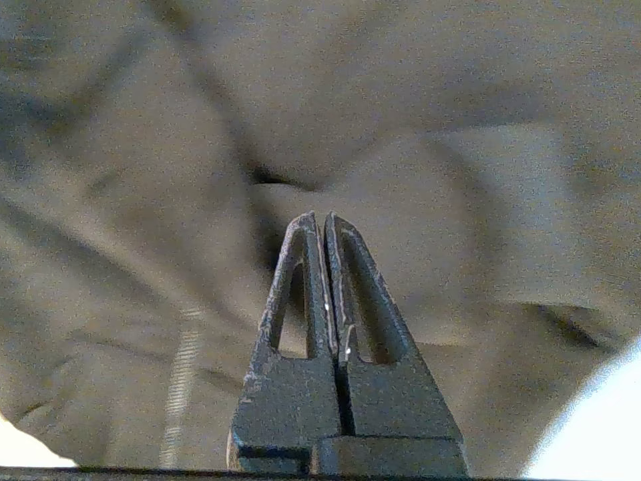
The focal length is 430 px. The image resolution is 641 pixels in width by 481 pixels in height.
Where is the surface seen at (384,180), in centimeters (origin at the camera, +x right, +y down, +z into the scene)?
(2.9, -2.8, 20.0)

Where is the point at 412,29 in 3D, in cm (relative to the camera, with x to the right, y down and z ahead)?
(4.1, -9.5, 19.7)

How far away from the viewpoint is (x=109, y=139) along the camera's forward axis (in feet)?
0.757

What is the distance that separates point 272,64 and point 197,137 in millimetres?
54

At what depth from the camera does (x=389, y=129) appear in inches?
8.22

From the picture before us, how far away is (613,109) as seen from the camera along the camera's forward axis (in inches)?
7.59

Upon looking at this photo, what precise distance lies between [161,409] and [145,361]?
3.5cm

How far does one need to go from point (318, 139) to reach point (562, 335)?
16.4cm

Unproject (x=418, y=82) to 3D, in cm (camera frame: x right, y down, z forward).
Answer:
(4.5, -7.3, 20.4)

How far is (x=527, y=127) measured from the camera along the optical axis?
19.4 cm

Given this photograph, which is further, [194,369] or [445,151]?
[194,369]

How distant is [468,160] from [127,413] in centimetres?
26.8

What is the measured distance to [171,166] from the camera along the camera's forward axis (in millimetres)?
226

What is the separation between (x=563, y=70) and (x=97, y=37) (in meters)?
0.226

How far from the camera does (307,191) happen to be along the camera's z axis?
0.215 metres

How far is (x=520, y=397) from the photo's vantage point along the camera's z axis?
0.797 feet

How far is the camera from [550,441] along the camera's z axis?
0.829ft

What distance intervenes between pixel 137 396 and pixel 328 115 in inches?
8.67

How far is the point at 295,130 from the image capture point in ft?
0.705

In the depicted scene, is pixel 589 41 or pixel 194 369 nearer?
pixel 589 41
